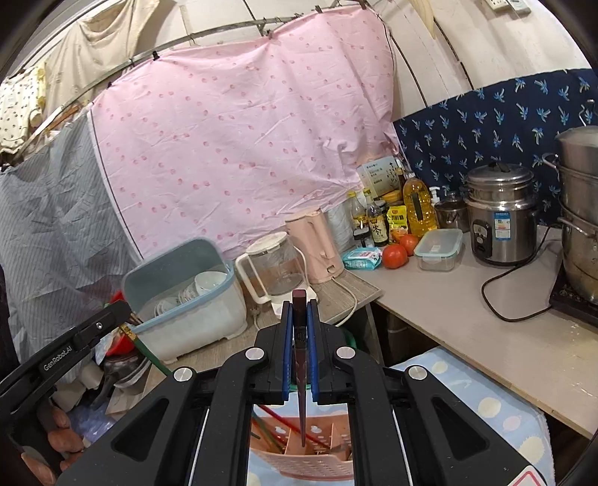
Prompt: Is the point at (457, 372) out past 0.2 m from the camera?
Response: Yes.

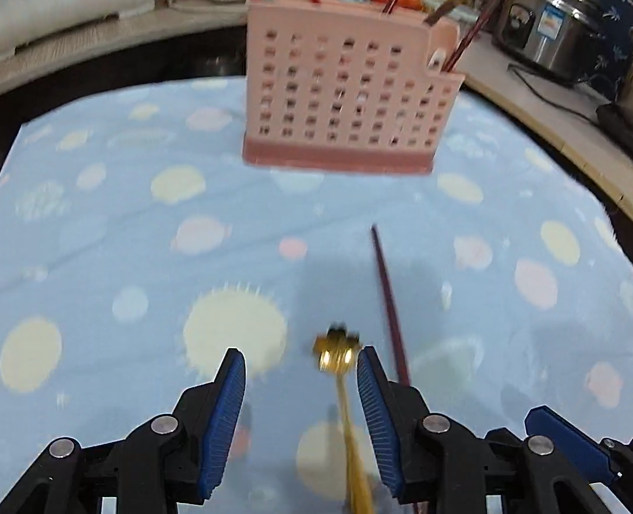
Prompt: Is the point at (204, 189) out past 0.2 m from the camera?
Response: Yes.

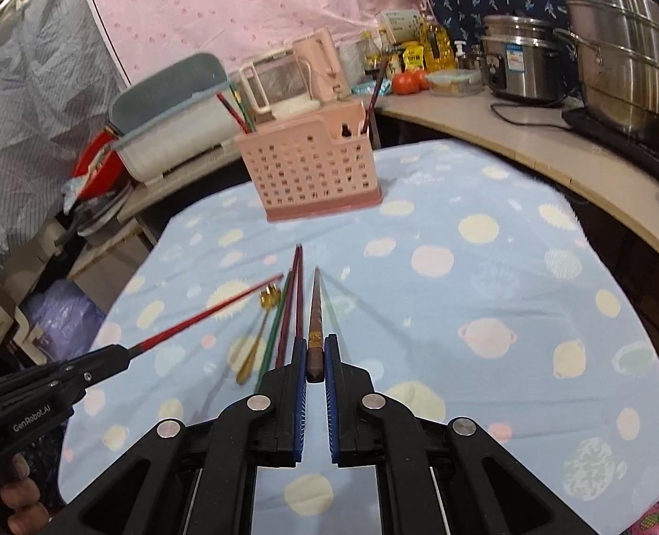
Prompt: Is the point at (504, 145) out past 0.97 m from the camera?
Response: No.

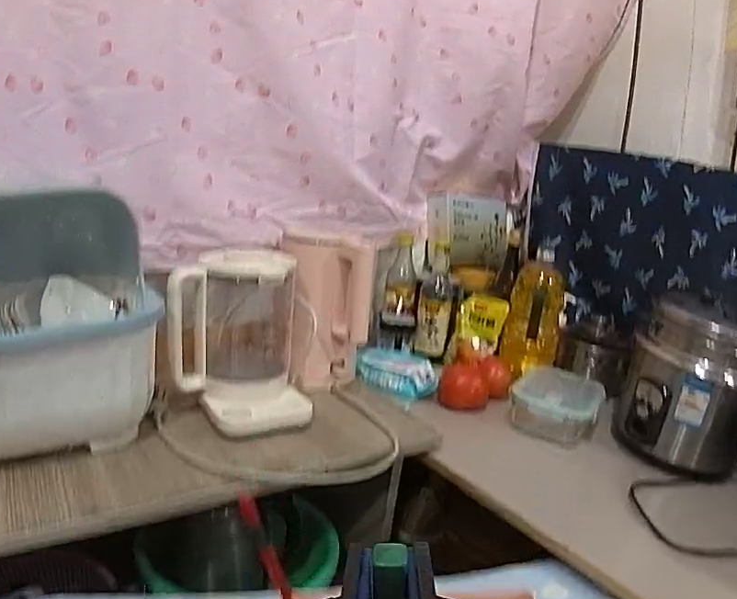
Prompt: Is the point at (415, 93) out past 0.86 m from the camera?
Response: Yes.

